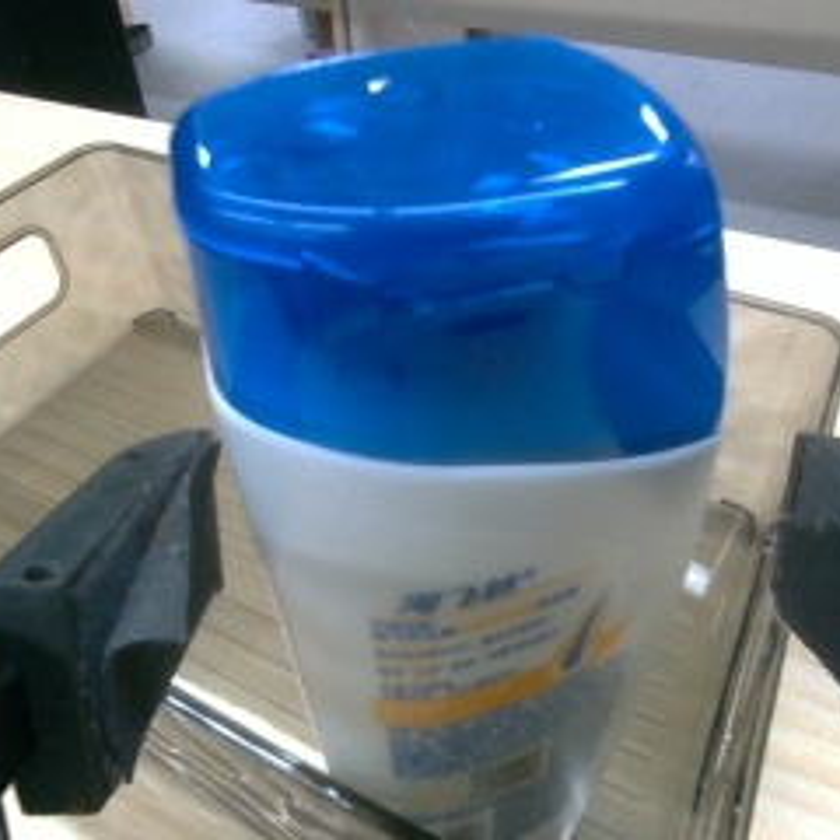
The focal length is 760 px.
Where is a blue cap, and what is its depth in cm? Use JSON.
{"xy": [446, 201], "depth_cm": 5.2}
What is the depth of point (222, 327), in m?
0.061
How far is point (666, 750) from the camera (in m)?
0.191
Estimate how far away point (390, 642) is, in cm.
8.3
